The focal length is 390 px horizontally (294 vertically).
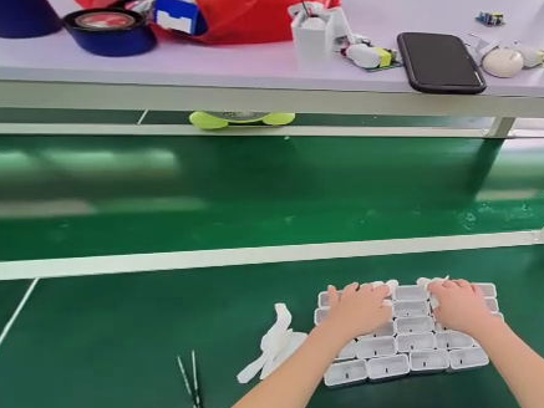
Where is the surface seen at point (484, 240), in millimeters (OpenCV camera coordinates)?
(411, 103, 708)

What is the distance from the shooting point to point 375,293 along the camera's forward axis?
1.867ft

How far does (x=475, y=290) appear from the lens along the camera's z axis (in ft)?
1.80

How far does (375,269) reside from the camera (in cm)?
69.3

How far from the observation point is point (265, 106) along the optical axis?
1.01 meters

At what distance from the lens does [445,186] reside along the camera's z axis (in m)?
0.84

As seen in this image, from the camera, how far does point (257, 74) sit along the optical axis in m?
0.43

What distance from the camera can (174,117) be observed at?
42.53 inches

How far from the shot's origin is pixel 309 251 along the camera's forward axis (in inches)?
26.16

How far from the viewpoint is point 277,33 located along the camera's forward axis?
1.416 feet

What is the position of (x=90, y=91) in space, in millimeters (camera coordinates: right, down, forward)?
(-368, -337, 1110)
